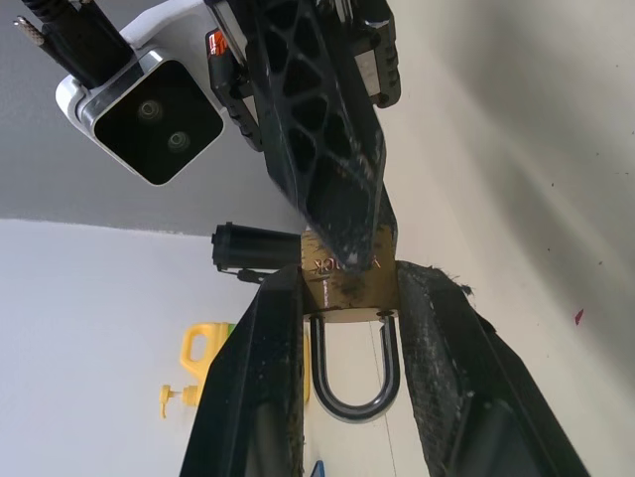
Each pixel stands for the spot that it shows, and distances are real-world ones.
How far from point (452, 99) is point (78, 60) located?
0.738ft

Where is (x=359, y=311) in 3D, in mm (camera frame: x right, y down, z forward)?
(10, 17, 92)

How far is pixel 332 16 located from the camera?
0.092 m

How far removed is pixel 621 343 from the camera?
143 millimetres

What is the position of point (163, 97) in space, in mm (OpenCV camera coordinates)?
(-55, -51, 139)

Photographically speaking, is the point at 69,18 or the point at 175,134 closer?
the point at 69,18

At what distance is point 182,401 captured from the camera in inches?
23.63

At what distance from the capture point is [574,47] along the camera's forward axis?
6.71 inches

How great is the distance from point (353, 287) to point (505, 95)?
182 millimetres

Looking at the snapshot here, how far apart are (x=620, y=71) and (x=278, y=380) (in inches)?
6.93

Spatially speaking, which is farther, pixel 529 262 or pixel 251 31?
pixel 529 262

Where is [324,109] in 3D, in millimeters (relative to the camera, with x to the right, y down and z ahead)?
(2, -27, 80)

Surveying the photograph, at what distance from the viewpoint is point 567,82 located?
0.175 meters

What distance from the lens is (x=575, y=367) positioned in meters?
0.162

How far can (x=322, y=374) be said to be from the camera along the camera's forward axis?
0.323 feet

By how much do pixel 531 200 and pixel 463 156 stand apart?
6.9cm

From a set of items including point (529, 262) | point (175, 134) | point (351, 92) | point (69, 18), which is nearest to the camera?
point (351, 92)

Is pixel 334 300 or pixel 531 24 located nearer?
pixel 334 300

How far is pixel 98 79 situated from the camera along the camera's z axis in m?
0.131

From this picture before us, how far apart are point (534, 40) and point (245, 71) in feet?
0.528

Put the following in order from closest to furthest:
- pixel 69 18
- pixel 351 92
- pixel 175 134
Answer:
pixel 351 92 → pixel 69 18 → pixel 175 134

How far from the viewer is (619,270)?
0.146 metres

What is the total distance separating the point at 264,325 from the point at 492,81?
0.220 meters
